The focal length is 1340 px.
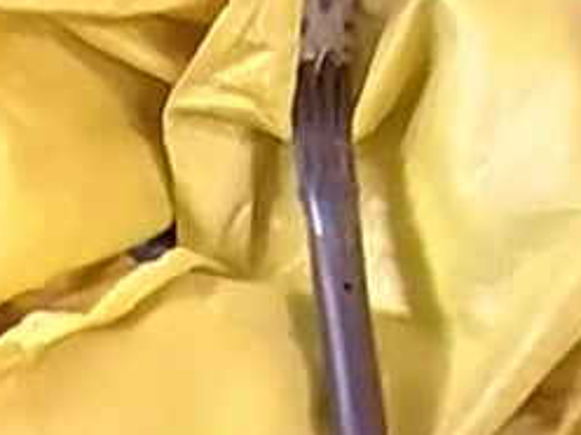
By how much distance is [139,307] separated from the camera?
41.8 cm

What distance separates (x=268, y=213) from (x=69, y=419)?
146 mm

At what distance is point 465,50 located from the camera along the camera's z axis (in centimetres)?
45.8

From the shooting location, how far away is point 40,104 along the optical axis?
0.48 m

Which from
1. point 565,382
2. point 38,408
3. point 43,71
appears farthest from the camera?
point 43,71

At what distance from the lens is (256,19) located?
0.47 metres

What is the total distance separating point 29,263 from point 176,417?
3.05 inches

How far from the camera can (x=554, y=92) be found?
17.72 inches

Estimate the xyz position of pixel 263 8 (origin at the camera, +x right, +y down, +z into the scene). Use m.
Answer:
(-0.009, -0.074, 0.469)

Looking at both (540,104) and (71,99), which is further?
(71,99)

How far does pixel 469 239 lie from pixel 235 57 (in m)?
0.10

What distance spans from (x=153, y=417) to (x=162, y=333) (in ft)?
0.10

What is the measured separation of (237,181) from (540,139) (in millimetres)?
112

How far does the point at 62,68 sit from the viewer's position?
1.618 ft

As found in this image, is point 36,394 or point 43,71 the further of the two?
point 43,71

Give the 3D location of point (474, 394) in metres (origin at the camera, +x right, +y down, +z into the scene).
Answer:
(0.057, 0.055, 0.428)

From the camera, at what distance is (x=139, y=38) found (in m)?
0.49

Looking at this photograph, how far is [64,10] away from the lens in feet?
1.50

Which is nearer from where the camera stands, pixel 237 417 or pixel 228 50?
pixel 237 417

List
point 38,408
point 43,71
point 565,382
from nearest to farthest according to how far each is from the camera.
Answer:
point 38,408 < point 565,382 < point 43,71

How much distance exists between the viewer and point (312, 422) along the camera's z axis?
0.43 metres

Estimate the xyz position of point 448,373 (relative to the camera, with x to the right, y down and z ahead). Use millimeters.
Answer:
(50, 50, 442)

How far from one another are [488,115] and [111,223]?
134 mm
